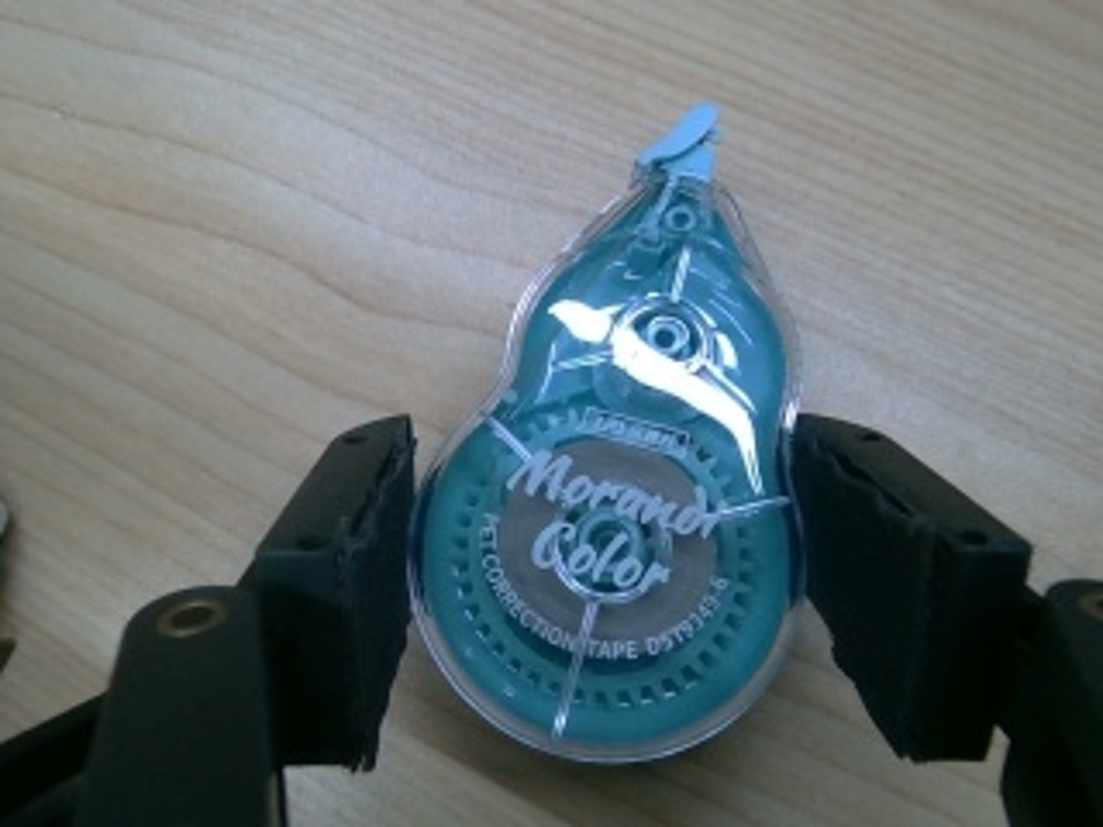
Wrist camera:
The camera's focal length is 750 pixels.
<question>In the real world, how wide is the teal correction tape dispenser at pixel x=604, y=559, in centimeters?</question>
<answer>4.0 cm.</answer>
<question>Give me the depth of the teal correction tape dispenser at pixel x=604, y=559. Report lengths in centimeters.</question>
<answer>8.2 cm.</answer>
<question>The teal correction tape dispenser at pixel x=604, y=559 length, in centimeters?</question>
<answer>6.4 cm.</answer>
